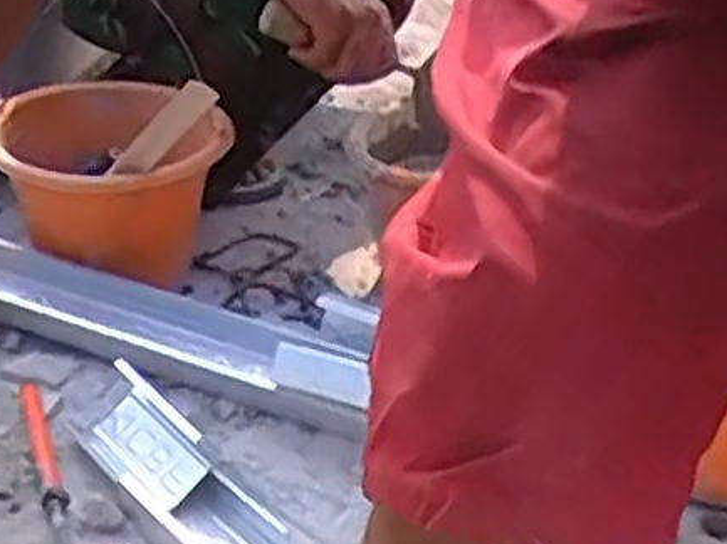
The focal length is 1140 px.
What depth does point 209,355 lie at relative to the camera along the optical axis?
3.545ft

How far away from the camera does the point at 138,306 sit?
113.4 cm

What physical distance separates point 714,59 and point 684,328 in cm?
8.6

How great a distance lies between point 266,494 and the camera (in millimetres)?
938

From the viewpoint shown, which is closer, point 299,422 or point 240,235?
point 299,422

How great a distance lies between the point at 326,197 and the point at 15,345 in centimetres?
50.3

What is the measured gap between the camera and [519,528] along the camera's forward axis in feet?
1.085

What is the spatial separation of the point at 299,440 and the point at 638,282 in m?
0.693

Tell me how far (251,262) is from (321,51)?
1.030ft

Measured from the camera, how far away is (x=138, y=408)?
99.6 centimetres

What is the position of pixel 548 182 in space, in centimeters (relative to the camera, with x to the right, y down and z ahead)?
(5.5, -2.7, 35.0)

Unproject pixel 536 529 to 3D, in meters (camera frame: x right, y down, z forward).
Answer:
(0.050, 0.075, 0.331)

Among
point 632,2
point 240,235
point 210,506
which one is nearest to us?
point 632,2

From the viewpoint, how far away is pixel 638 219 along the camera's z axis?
0.336 meters

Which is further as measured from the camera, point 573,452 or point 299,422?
point 299,422

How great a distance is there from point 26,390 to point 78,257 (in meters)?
0.196

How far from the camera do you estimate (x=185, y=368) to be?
1060mm

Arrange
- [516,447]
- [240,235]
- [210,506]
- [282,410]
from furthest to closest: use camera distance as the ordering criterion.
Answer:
[240,235]
[282,410]
[210,506]
[516,447]

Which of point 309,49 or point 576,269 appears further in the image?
point 309,49

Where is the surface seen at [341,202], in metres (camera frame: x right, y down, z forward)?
(-0.028, -0.087, 1.440)

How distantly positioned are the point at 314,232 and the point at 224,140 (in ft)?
0.839

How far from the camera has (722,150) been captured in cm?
34.8

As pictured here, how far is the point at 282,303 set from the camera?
1194 mm
